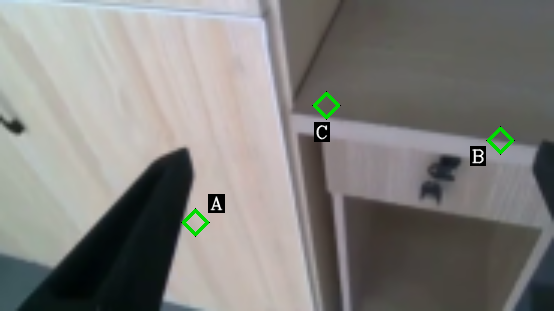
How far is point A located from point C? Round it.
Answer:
13 in.
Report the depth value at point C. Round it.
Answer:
20 in.
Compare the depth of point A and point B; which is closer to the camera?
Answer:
Point B.
